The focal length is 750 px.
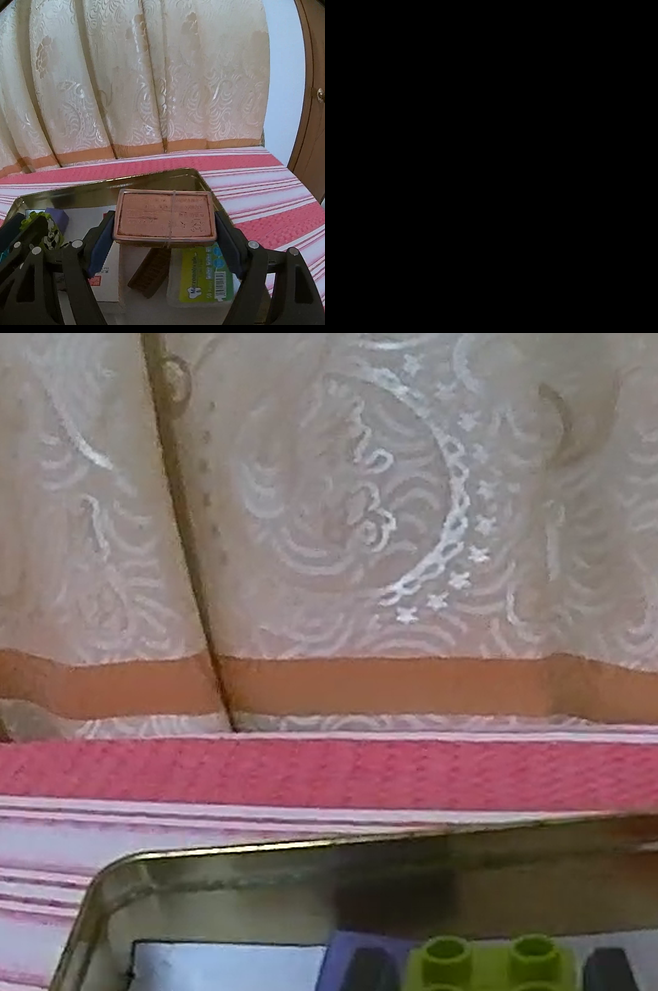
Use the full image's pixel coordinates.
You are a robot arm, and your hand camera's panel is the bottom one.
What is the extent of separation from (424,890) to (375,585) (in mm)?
158

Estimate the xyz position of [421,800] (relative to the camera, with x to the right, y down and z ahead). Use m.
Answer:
(0.036, 0.055, 0.289)

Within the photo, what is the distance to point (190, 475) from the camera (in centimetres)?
31.9

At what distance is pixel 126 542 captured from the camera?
0.321 m

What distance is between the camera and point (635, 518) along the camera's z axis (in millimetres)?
298

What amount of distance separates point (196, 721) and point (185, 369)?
16.4 cm

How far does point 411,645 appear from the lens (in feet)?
1.092

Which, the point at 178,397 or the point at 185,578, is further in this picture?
the point at 185,578

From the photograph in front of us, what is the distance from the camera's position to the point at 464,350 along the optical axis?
0.268 metres

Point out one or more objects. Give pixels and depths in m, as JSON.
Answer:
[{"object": "shallow metal tray", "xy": [547, 855], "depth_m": 0.193}]

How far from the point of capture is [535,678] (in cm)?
33.2

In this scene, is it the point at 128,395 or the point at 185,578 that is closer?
the point at 128,395

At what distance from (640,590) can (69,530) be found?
257mm

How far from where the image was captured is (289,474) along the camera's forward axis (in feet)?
1.007

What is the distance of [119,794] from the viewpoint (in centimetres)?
31.6

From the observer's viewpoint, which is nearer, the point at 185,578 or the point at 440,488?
the point at 440,488

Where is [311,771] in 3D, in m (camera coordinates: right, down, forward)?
(-0.008, 0.046, 0.318)

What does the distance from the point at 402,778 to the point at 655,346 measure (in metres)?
0.208
